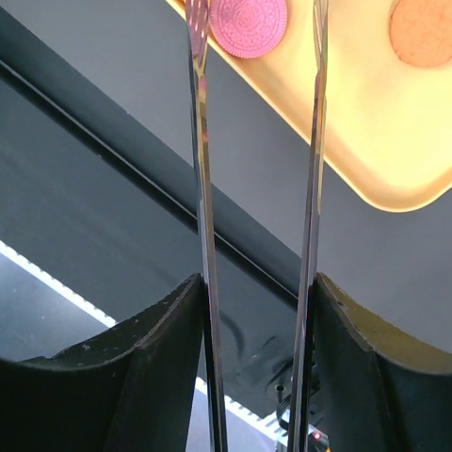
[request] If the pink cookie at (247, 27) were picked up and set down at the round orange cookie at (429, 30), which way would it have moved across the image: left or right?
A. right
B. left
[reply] A
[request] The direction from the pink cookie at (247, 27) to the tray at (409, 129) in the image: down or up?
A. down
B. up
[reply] A
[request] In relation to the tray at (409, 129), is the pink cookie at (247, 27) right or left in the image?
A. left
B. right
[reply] A
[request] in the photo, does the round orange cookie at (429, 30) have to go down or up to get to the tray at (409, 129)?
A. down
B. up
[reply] A
